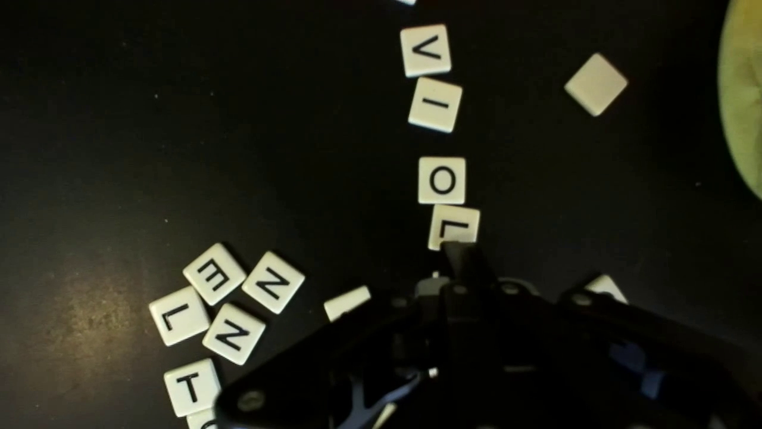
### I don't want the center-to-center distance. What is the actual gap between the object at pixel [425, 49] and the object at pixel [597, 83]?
1.8 in

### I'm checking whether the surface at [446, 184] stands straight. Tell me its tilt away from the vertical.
89°

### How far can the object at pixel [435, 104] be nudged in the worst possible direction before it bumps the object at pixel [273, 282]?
2.9 in

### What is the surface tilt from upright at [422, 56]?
90°

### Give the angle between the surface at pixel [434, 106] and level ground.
1°

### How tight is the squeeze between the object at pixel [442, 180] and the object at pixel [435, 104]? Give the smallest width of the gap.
0.4 in

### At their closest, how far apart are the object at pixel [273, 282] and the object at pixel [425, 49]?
3.5 in

